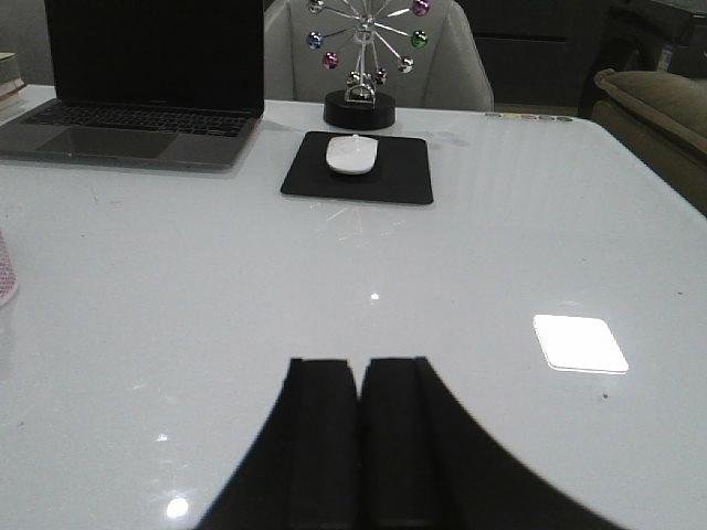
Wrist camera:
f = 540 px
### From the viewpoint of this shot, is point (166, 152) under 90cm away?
Yes

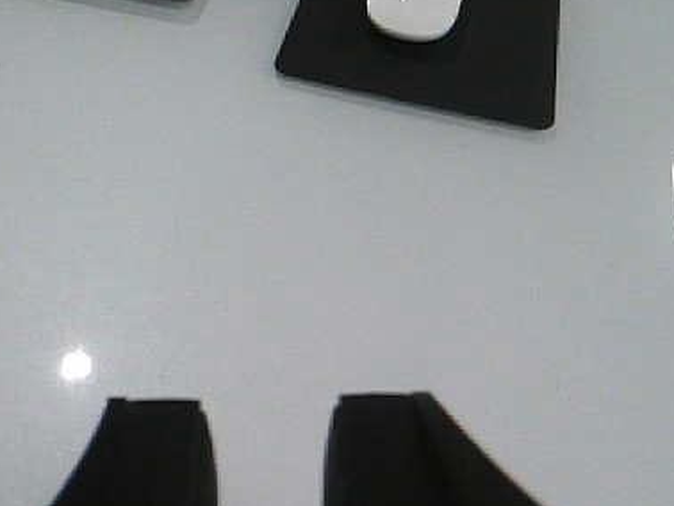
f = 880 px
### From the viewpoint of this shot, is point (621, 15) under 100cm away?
Yes

